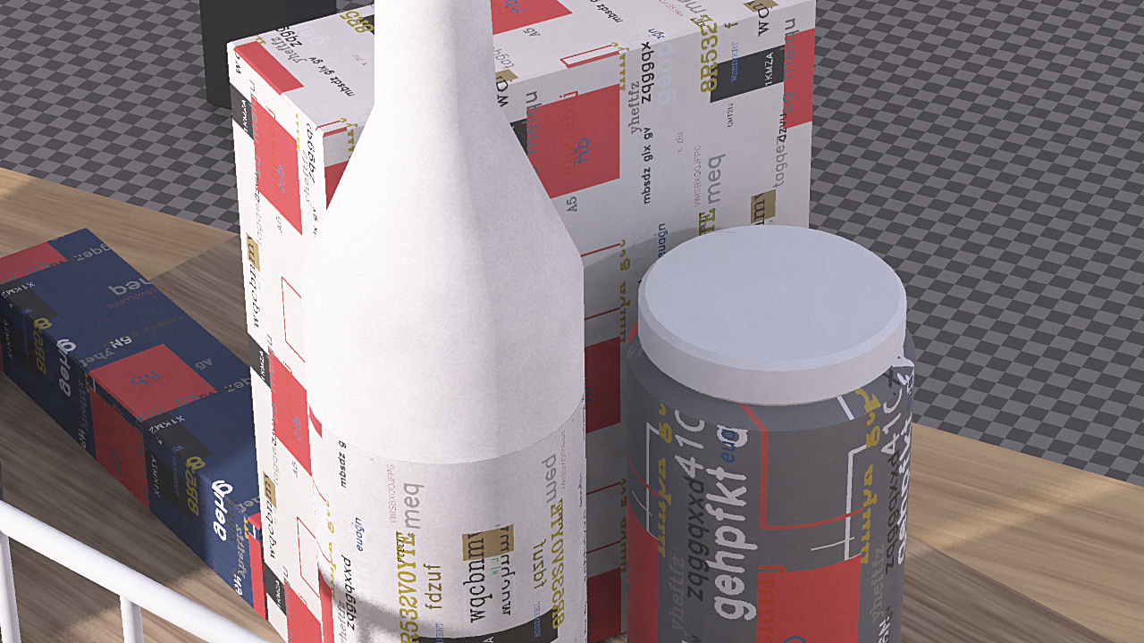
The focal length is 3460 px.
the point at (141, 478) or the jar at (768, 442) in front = The jar at (768, 442)
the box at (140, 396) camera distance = 45 in
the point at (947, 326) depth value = 101 in
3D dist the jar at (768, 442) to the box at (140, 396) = 11 in
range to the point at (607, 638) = 43 in
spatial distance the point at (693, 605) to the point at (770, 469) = 2 in
